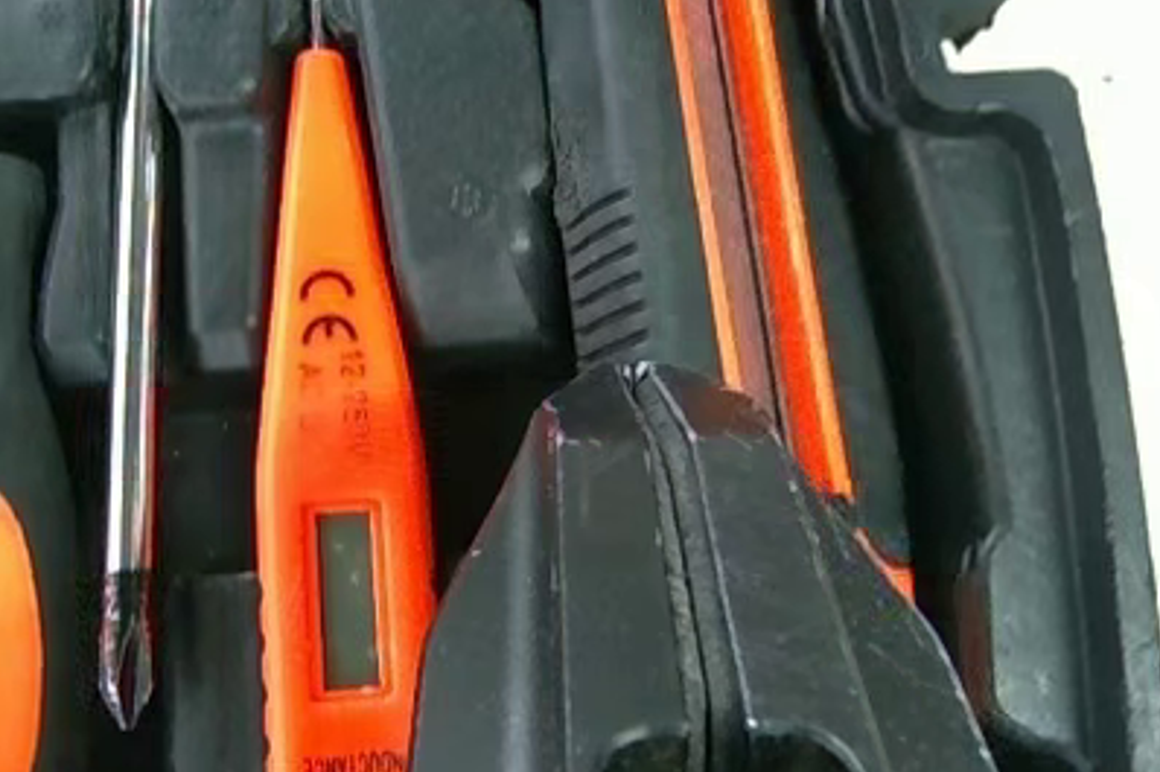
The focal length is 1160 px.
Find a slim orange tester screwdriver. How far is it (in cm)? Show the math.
Position in the image: (345, 508)
Edges: (256, 455), (419, 448)
Span in the image = √((419 − 256)² + (455 − 448)²) = 163 px
True span ≈ 1.6 cm
Distance = focal length × true span / span in the image = 1160 × 1.6 / 163 = 11.4 cm
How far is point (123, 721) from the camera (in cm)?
10.9
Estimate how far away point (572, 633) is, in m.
0.061
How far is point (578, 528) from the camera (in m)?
0.068
